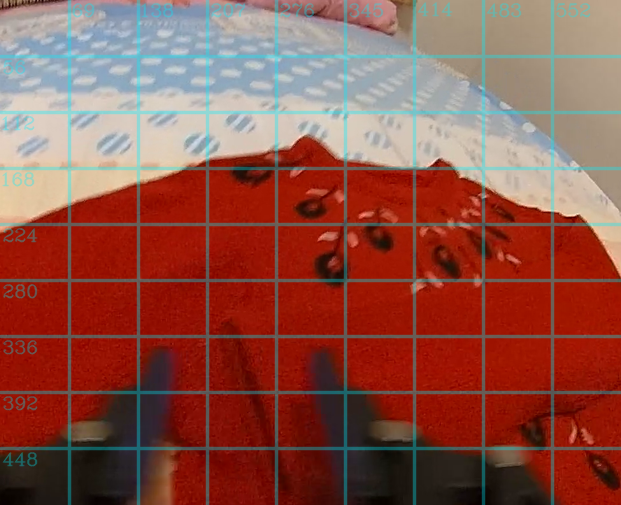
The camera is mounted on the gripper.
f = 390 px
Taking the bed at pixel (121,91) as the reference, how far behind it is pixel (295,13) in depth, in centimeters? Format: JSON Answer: {"value_cm": 66.0}
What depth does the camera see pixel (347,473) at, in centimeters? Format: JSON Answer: {"value_cm": 7.3}
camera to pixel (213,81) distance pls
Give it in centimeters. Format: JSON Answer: {"value_cm": 43.9}
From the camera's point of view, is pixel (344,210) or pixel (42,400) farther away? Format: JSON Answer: {"value": "pixel (344,210)"}
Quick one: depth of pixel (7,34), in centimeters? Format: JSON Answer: {"value_cm": 56.3}
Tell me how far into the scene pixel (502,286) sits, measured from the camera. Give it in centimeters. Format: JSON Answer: {"value_cm": 26.2}
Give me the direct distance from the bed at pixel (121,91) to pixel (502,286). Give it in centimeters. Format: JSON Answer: {"value_cm": 41.5}
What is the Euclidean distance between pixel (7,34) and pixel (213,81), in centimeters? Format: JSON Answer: {"value_cm": 60.8}
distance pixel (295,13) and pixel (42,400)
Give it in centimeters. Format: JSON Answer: {"value_cm": 120.1}
